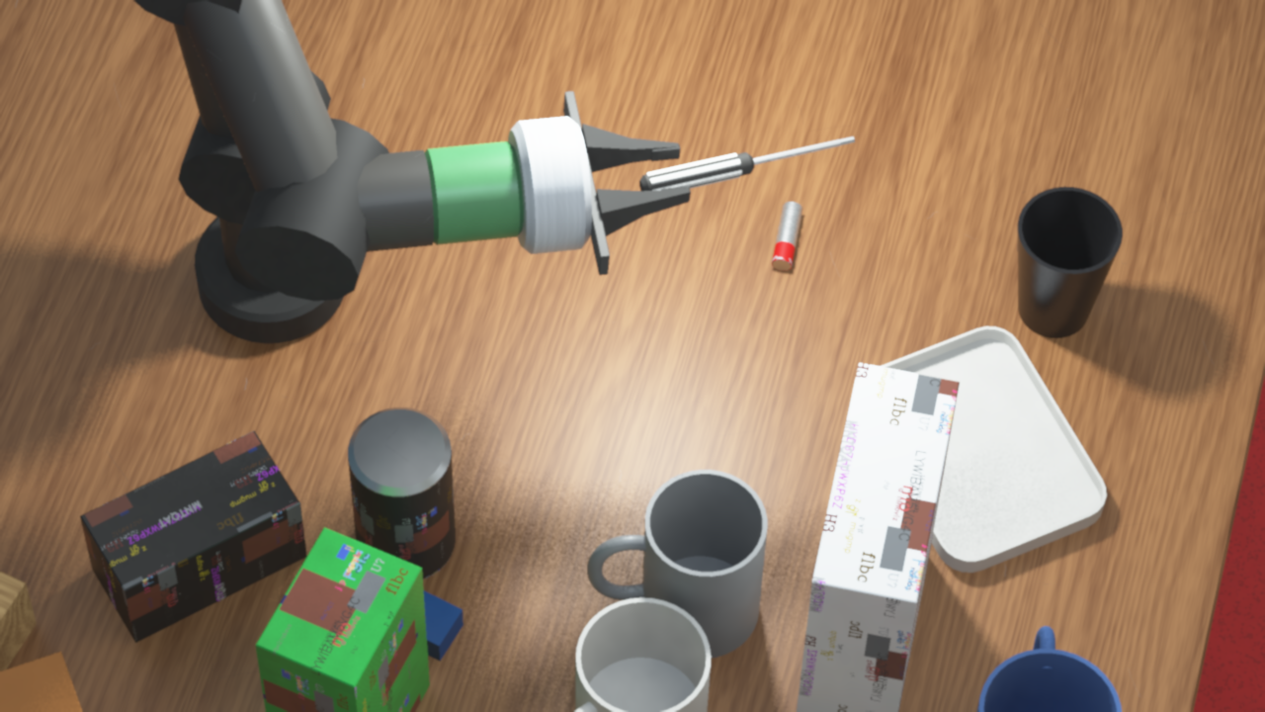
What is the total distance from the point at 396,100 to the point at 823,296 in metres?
0.34

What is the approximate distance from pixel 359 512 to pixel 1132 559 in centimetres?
51.6

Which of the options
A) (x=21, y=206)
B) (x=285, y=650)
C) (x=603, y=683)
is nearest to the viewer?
(x=285, y=650)

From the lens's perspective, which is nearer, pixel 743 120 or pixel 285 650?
pixel 285 650

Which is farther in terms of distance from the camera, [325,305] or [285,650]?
[325,305]

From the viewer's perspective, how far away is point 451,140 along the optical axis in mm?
2582

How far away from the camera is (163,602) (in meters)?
2.34

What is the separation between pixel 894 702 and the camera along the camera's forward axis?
224.9 cm

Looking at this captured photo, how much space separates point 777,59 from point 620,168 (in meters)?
0.15

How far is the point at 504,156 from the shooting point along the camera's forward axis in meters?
2.25

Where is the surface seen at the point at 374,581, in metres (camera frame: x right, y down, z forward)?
(-0.158, 0.138, 2.210)

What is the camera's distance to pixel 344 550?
7.287 feet

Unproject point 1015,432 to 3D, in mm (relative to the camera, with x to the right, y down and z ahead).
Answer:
(260, 52, 2456)

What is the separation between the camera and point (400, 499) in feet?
7.52

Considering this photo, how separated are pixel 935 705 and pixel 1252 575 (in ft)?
3.12

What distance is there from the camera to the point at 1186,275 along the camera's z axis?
2531 millimetres

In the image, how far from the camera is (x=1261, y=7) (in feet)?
8.72

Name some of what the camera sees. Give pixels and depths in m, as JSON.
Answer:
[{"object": "can", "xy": [403, 487], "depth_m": 2.288}, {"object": "mug", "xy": [698, 540], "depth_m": 2.382}]
